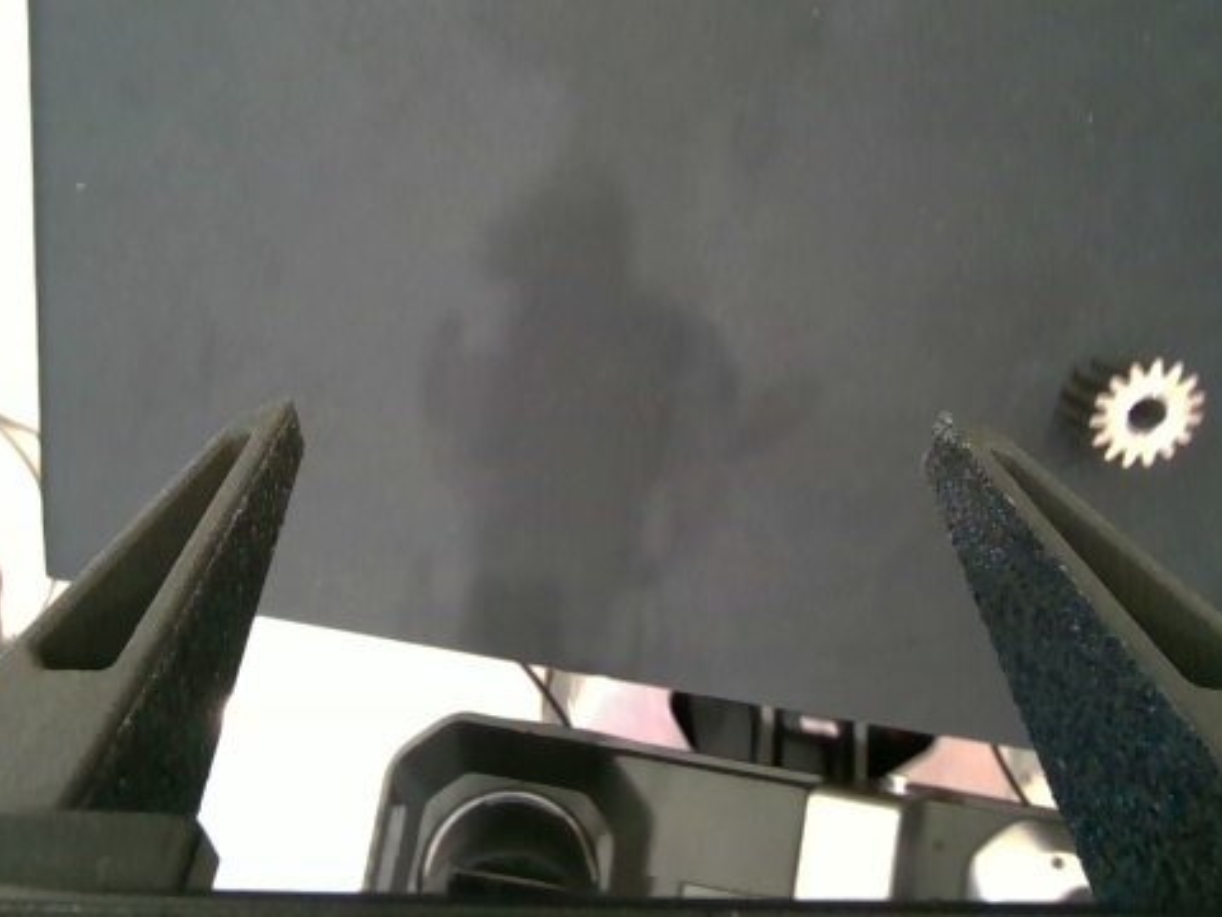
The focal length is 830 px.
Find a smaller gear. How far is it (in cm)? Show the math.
Position in the image: (1136, 403)
Edge pixels: (1131, 363), (1135, 463)
Size in pixels = sqrt((1135 - 1131)**2 + (463 - 363)**2) = 100 px
Actual size ~ 4.1 cm
Distance = focal length * actual size / size in pixels = 830 * 4.1 / 100 = 34.0 cm
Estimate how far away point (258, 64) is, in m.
0.324
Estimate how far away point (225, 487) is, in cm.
10.3
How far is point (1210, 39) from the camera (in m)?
0.308
